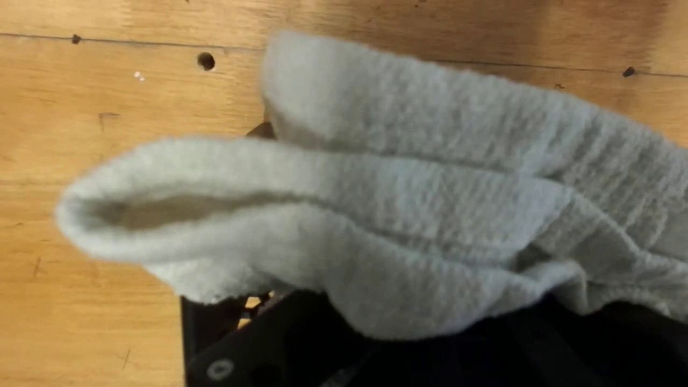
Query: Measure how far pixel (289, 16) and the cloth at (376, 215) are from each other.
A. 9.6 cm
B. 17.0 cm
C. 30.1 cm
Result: B
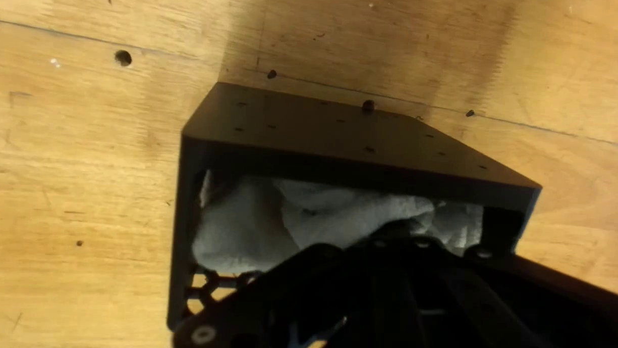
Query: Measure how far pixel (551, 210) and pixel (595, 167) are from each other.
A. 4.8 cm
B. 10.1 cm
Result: A
